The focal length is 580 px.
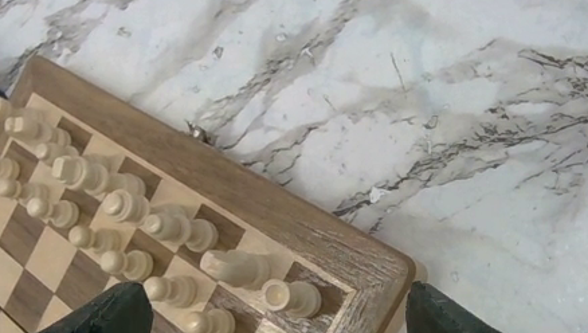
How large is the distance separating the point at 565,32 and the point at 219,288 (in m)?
0.199

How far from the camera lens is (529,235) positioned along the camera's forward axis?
0.824 feet

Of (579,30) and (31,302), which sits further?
(31,302)

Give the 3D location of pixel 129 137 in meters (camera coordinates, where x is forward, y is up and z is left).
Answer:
(0.331, 0.016, 0.092)

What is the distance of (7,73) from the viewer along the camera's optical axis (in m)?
0.432

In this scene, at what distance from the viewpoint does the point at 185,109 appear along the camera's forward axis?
1.152 feet

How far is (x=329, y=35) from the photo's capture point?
32.1 centimetres

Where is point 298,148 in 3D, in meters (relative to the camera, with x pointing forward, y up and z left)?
(0.311, 0.009, -0.002)

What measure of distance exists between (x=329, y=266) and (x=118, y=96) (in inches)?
7.68

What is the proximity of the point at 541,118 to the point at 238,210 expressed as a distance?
14.7 centimetres

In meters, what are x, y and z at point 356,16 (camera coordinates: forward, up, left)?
(0.317, 0.078, -0.033)

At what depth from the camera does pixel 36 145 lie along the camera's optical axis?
33.3cm

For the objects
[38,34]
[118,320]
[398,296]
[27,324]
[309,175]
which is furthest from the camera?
[38,34]

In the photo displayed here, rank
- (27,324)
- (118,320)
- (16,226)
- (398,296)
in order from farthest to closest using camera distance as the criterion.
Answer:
(16,226)
(27,324)
(398,296)
(118,320)

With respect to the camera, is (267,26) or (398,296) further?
(267,26)

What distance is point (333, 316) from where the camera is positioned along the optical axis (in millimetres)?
253

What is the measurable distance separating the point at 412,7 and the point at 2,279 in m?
0.283

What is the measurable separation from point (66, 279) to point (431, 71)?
0.747 ft

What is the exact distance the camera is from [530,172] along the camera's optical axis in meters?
0.258

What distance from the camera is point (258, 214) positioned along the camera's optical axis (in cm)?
28.3

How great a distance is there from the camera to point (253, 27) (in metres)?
0.345

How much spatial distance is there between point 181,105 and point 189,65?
25mm

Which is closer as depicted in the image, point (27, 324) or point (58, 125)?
point (27, 324)
